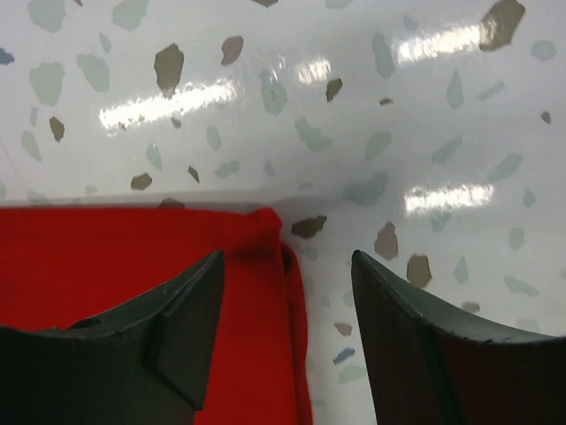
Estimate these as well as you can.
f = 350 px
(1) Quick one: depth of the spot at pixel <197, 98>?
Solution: 16.4 centimetres
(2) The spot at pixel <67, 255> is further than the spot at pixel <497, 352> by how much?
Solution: 15.5 centimetres
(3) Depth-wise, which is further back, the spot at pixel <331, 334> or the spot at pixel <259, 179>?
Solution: The spot at pixel <331, 334>
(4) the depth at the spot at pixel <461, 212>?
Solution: 16.3 centimetres
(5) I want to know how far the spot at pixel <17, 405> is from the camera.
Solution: 4.2 centimetres
